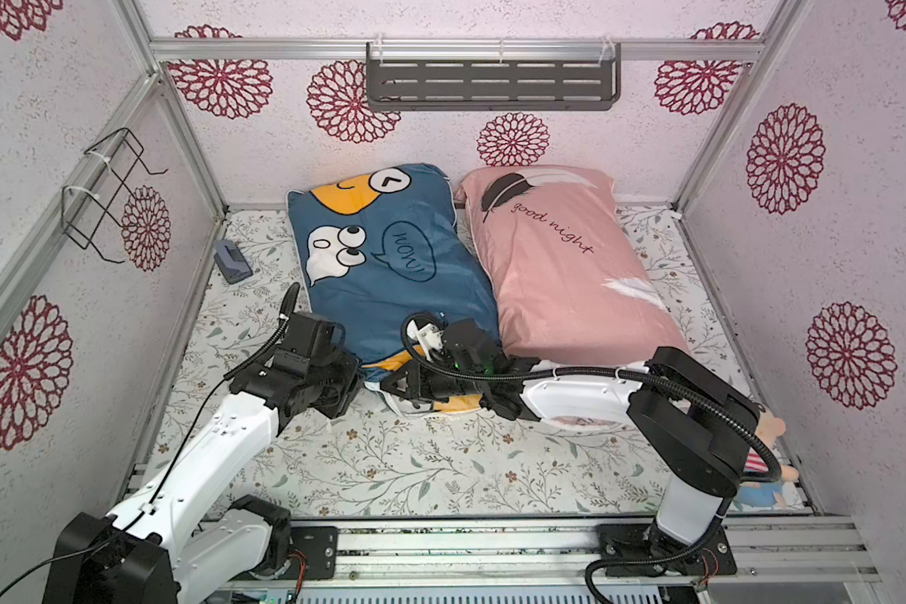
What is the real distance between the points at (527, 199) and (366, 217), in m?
0.360
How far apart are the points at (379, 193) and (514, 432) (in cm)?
58.3
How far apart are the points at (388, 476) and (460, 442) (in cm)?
13.7
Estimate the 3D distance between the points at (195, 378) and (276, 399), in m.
0.479
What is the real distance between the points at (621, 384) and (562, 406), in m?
0.100
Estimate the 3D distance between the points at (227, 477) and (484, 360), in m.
0.348
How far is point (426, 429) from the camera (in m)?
0.885
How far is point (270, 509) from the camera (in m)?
0.675
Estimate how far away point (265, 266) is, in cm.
111.9
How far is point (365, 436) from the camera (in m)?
0.876
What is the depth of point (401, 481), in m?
0.826
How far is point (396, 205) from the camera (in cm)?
111.3
